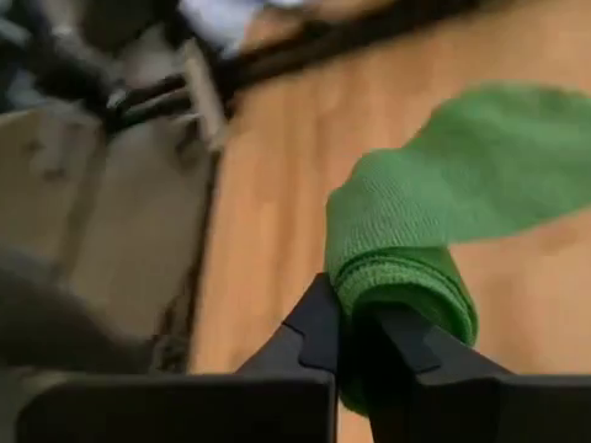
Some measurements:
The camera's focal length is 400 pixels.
- Does the camera see the point at 79,112 at a greater distance than the point at 180,324?
- Yes.
- i need the depth for the point at 404,97
Measure in inches.
- 19.8in from the camera.
- need distance the point at 543,345 to the point at 531,73
Measure in inches.
- Straight line: 12.0in.
- Can you tell how far the point at 68,201 is from the camera (inches)?
- The camera is 81.3in from the point at 68,201.
